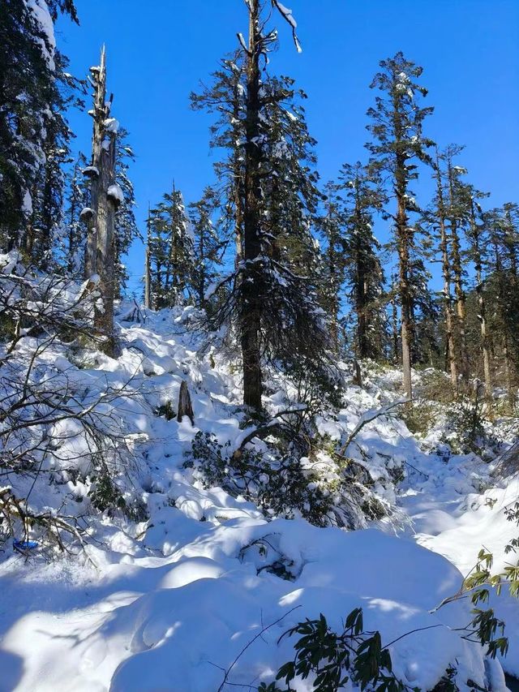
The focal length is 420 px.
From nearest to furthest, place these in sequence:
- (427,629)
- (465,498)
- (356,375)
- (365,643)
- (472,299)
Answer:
1. (365,643)
2. (427,629)
3. (465,498)
4. (356,375)
5. (472,299)

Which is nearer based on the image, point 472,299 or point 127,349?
point 127,349

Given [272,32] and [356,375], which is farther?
[356,375]

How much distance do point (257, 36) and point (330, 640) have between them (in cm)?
1260

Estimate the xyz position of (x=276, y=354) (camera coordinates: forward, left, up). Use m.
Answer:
(9.63, -0.39, -0.19)

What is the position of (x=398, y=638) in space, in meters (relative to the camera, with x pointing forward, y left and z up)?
(2.62, -0.88, -1.84)

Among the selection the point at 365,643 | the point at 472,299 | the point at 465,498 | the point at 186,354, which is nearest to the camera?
the point at 365,643

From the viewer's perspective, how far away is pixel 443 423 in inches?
545

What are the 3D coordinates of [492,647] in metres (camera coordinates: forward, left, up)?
(2.30, -1.29, -1.67)

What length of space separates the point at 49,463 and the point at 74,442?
0.42 metres

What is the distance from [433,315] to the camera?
1658cm

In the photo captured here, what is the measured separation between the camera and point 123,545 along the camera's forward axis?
4.98 meters

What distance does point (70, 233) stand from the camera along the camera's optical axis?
2652 centimetres

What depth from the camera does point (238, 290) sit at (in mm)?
9750

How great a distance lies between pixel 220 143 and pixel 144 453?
30.0 feet

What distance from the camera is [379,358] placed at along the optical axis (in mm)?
24812

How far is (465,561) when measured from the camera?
6234 millimetres

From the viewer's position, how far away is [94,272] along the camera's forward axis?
31.1 ft

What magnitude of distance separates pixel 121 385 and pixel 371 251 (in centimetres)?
1982

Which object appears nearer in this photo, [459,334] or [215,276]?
[215,276]

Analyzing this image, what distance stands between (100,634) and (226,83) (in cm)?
1193

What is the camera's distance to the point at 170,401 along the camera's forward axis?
859 cm

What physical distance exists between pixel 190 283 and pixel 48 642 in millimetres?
25764
